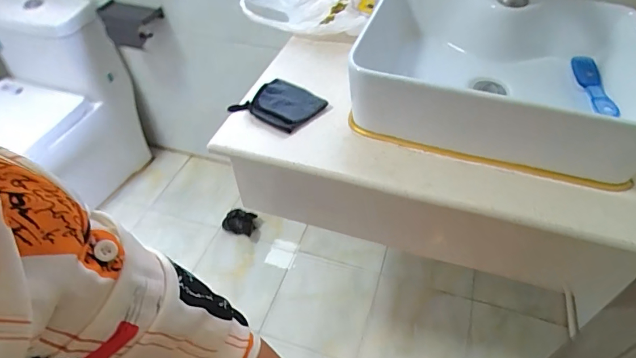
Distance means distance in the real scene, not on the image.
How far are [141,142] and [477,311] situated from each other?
4.176ft

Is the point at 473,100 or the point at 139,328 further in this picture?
the point at 473,100

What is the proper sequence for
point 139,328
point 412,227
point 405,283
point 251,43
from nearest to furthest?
point 139,328, point 412,227, point 251,43, point 405,283

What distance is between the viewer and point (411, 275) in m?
1.315

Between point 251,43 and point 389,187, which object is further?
point 251,43

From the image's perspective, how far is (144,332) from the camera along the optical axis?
27.8cm

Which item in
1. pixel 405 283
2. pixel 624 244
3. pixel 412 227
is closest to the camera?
pixel 624 244

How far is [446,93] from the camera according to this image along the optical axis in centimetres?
57.9

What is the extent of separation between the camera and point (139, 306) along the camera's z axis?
271 mm

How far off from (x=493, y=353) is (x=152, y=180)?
4.106 feet

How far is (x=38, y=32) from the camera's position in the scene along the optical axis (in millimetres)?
1093

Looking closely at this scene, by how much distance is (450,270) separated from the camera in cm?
128.5

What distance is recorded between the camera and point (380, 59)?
772mm

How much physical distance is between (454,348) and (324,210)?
2.413ft

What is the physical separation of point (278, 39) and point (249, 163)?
0.480 metres

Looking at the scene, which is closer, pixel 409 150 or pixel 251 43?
pixel 409 150

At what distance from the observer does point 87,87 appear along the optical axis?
122.6 centimetres

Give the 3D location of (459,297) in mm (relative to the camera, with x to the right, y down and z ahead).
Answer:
(439, 365, 1253)

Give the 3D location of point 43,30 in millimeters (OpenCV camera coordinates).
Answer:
(-710, -388, 1090)

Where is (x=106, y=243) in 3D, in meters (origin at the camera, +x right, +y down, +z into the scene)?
(-0.126, 0.038, 0.253)

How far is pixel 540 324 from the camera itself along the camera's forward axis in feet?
3.688

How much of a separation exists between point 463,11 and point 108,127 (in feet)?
3.742

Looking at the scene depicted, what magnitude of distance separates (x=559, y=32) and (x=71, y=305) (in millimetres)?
883
